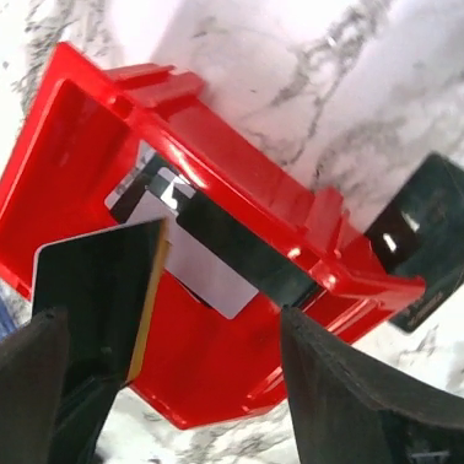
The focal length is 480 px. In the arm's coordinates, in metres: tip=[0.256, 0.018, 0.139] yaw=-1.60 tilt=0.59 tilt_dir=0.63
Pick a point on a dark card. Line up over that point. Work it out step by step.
Dark card: pixel (447, 221)
Spot straight below the gripper: (273, 202)
Gap right in the image ≈ 0.084 m
Gap up in the image ≈ -0.001 m
Image right, in the arm's axes = (cos(yaw), sin(yaw)) = (cos(-1.60), sin(-1.60)) = (-0.029, -1.000)
Image up, in the arm's axes = (-sin(yaw), cos(yaw)) = (1.000, -0.029)
Move = gap right * image right + gap up * image up = 0.084 * (-0.029, -1.000) + (-0.001) * (1.000, -0.029) = (-0.003, -0.084) m
Goal = tip + move = (0.256, 0.018) + (-0.003, -0.084) = (0.253, -0.066) m
Distance to move = sqrt((-0.003)^2 + (-0.084)^2) = 0.084 m
Lined up before moving (within 0.02 m)? 0.084 >= 0.02, so no
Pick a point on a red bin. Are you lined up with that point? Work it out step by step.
Red bin: pixel (119, 145)
Spot straight below the gripper: (273, 202)
Gap right in the image ≈ -0.088 m
Gap up in the image ≈ 0.026 m
Image right, in the arm's axes = (cos(yaw), sin(yaw)) = (cos(-1.60), sin(-1.60)) = (-0.029, -1.000)
Image up, in the arm's axes = (-sin(yaw), cos(yaw)) = (1.000, -0.029)
Move = gap right * image right + gap up * image up = -0.088 * (-0.029, -1.000) + 0.026 * (1.000, -0.029) = (0.029, 0.087) m
Goal = tip + move = (0.256, 0.018) + (0.029, 0.087) = (0.285, 0.105) m
Distance to move = sqrt(0.029^2 + 0.087^2) = 0.092 m
Lined up (within 0.02 m)? 0.092 >= 0.02, so no
